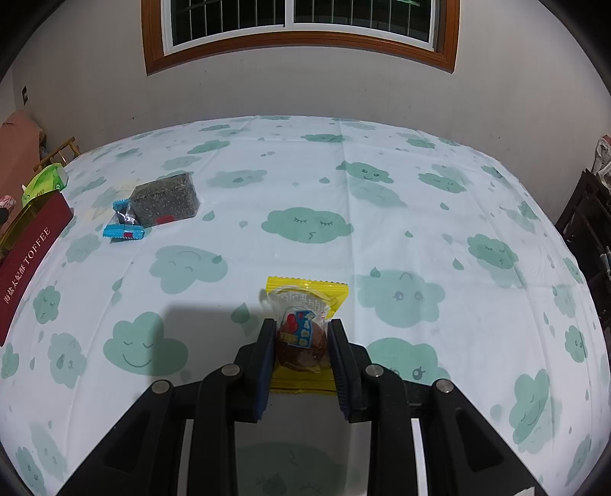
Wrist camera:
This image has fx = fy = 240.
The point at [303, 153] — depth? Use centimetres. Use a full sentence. Seen from the camera, the point at [303, 153] lies at a depth of 28.2 centimetres.
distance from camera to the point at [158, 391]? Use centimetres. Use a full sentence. The camera's distance to the point at [158, 391] comes out to 6.0 centimetres.
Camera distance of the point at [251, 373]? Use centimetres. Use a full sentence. From the lens, the point at [251, 373] is about 7.5 centimetres away.
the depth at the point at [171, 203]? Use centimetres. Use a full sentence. The estimated depth of the point at [171, 203] from the camera is 18.0 centimetres.
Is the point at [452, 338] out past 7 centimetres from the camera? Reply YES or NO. YES
